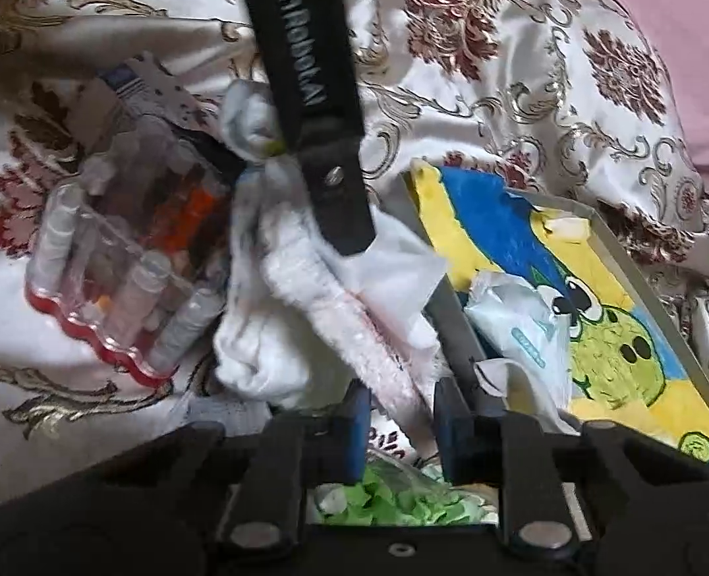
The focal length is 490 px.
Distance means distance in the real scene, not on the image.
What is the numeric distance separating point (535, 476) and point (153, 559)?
0.196ft

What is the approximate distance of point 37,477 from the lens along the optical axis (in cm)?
12.8

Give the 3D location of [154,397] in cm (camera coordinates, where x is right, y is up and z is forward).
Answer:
(-7.7, -4.0, 17.3)

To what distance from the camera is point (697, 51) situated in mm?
719

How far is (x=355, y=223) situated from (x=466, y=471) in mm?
67

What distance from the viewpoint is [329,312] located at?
0.136m

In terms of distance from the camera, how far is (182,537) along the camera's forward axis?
0.182ft

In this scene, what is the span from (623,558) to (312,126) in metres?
0.093

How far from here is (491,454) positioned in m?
0.097

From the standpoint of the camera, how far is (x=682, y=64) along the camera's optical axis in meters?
0.743

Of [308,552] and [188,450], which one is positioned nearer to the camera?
[308,552]

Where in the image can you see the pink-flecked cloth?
(368,339)

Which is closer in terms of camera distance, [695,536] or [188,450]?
[695,536]

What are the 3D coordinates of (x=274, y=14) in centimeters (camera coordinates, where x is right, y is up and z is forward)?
(-1.6, 5.0, 8.0)

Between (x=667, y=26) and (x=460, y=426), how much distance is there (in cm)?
101.9

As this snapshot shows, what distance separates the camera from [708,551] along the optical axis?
0.140ft

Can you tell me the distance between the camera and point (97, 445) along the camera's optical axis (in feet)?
0.488
